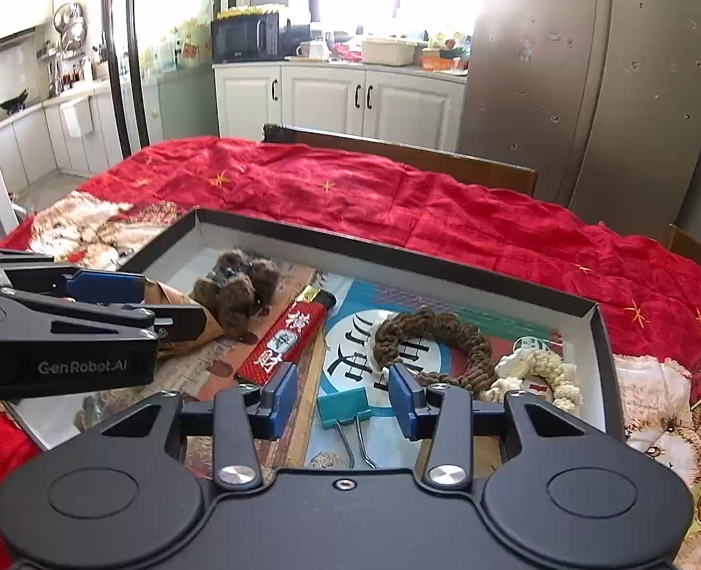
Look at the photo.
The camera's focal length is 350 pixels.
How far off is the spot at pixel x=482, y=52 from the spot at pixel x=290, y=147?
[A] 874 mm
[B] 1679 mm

[A]

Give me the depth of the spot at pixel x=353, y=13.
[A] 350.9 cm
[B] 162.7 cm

[B]

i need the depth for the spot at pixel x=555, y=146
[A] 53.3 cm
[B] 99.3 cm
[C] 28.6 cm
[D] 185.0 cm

[B]

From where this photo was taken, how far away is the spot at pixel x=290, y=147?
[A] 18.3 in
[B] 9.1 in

[A]

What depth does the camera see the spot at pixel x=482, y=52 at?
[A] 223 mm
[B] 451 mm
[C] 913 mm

[C]

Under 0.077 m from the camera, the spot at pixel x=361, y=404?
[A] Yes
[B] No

[B]

